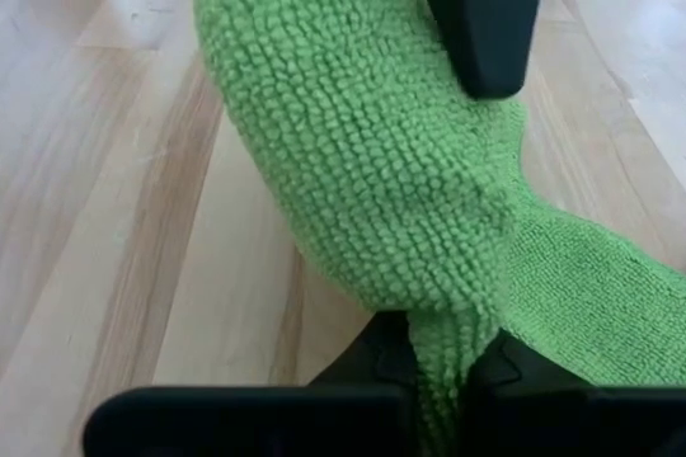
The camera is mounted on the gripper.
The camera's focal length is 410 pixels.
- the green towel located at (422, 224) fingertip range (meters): 0.05
